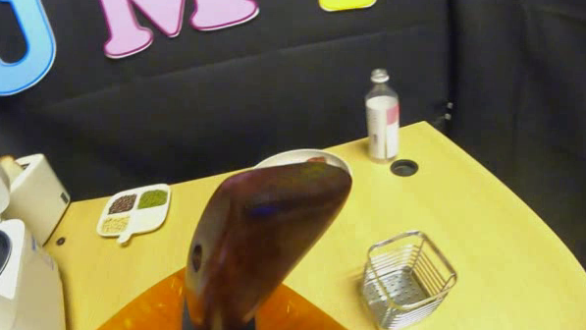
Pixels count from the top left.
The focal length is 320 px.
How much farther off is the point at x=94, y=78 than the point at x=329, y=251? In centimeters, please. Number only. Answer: 12.8
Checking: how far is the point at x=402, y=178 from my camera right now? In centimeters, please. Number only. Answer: 56.7
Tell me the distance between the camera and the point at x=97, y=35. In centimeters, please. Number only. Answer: 53.1
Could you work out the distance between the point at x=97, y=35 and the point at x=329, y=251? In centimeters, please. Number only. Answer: 66.6
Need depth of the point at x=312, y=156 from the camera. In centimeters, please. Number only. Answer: 64.9
